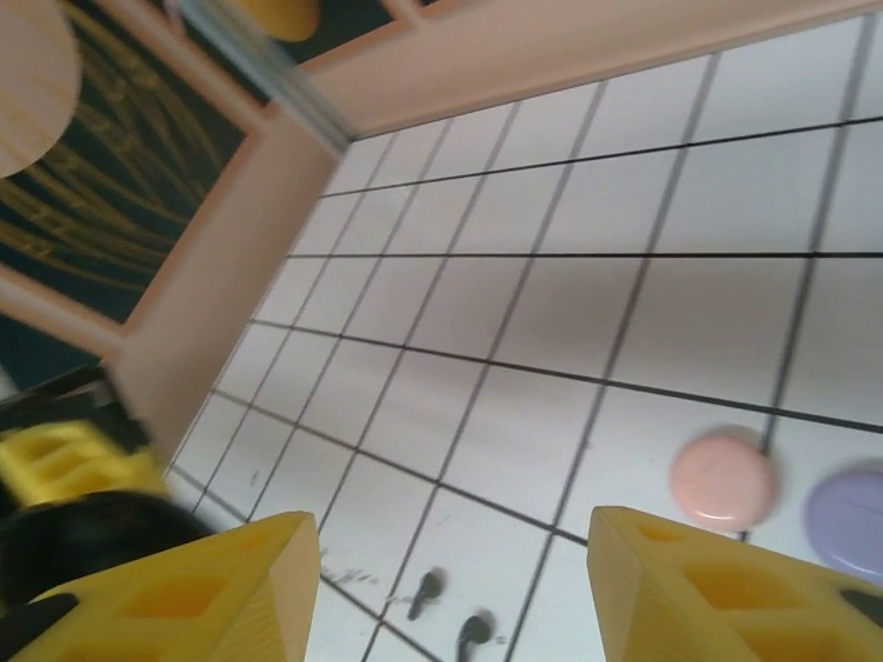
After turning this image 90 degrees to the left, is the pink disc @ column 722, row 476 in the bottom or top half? top
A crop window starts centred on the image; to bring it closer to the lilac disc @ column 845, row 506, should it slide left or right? right
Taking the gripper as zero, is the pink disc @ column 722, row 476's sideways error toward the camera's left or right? right
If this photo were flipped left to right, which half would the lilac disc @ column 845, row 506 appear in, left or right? left
